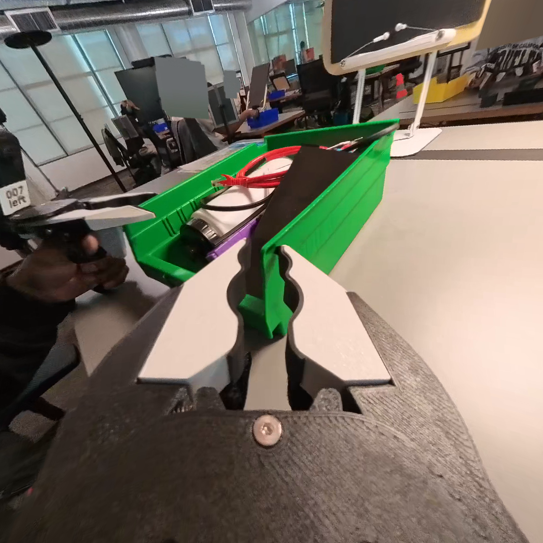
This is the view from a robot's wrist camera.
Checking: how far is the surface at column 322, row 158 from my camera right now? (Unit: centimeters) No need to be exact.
24 cm
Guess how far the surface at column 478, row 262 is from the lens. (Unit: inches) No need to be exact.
9 in
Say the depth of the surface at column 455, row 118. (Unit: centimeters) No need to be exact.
130 cm
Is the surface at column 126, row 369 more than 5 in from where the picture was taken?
nope
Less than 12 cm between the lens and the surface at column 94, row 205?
nope
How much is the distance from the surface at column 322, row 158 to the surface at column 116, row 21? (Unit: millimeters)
6936 mm
